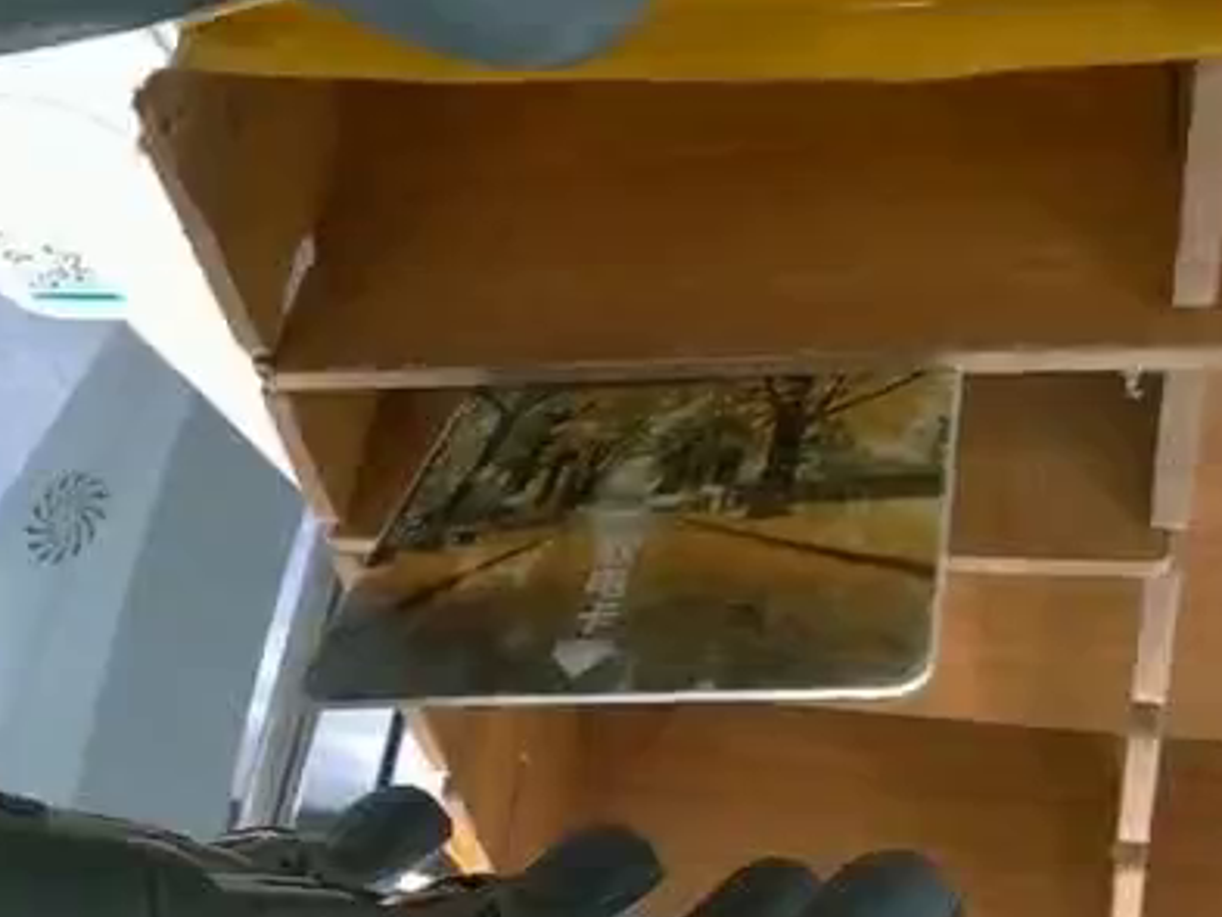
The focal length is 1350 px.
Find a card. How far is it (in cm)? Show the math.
Location: (663, 539)
Endpoints: (381, 541), (944, 533)
Size in the image = sqrt((944 - 381)**2 + (541 - 533)**2) = 563 px
Actual size ~ 4.7 cm
Distance = focal length * actual size / size in the image = 1350 * 4.7 / 563 = 11.3 cm
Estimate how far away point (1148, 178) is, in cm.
11.2
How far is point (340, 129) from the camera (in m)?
0.14
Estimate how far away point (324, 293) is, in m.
0.13
